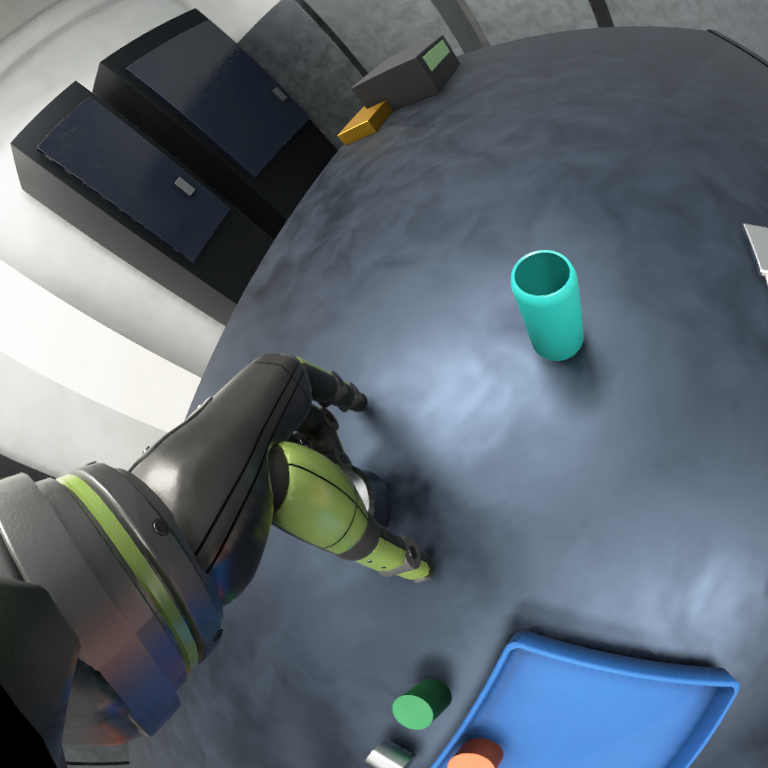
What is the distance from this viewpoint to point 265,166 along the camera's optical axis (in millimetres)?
1380

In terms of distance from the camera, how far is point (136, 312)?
4.656ft

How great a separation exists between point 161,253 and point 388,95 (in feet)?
3.737

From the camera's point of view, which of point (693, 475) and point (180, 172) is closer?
point (693, 475)

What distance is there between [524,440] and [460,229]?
18.3 cm

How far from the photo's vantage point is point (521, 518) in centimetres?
14.2

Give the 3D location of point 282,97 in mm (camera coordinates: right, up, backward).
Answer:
(-569, 1605, -1281)

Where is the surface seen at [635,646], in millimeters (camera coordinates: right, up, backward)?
(113, -118, -82)

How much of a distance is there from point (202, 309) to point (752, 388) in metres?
2.066

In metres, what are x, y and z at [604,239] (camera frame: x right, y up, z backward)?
(0.148, 0.097, -0.171)

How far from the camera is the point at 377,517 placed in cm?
17.1

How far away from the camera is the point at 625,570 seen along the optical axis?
10.3cm

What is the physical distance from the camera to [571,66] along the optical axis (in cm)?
28.0

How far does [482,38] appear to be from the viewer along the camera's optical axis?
3.493ft

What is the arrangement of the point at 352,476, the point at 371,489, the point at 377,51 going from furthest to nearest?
the point at 377,51, the point at 352,476, the point at 371,489

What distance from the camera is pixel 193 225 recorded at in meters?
1.146

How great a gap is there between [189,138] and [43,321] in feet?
3.493

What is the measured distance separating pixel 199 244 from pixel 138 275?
0.585 metres

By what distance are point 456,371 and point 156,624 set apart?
0.189m

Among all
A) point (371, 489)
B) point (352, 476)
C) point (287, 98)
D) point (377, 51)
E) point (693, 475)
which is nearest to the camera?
point (693, 475)

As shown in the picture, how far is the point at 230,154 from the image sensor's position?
118.7 centimetres

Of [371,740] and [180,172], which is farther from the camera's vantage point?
[180,172]

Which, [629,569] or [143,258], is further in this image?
[143,258]
